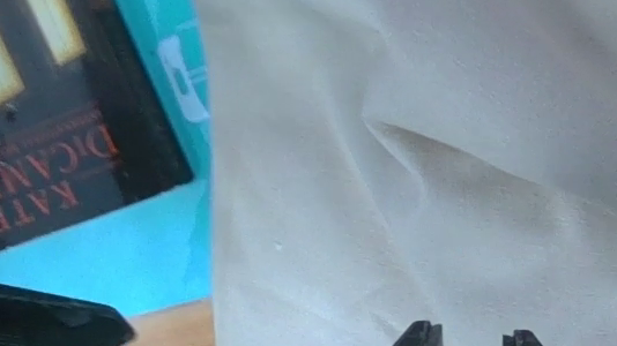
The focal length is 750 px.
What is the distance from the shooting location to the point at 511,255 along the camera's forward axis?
200 mm

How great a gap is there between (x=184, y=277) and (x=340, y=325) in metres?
0.09

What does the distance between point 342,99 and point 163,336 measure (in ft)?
0.54

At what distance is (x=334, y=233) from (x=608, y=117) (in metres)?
0.11

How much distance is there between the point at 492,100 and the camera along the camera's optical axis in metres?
0.17

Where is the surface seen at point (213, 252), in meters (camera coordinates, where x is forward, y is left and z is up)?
(0.285, 0.034, -0.030)

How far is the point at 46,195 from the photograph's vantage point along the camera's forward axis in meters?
0.32

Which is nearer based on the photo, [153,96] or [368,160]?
[368,160]

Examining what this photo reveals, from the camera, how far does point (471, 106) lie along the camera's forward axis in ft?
0.56

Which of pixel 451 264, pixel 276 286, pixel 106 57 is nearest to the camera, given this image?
pixel 451 264

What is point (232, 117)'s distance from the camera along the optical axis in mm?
260

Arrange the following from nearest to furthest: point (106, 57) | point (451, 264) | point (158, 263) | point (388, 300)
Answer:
point (451, 264)
point (388, 300)
point (106, 57)
point (158, 263)

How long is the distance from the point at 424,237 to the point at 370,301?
4.6cm

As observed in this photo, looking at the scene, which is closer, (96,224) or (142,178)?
(142,178)

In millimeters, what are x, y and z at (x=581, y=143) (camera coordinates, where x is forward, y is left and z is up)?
(161, -61, 7)

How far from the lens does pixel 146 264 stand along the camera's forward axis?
1.097 feet

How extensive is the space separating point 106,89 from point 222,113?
0.205ft

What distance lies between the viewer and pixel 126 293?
343 millimetres

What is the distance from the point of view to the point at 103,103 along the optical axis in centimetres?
30.4

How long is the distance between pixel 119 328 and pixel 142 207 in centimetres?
11.5

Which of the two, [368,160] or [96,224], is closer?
[368,160]

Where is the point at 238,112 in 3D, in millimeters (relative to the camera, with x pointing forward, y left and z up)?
(258, 21, 19)

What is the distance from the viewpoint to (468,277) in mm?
208
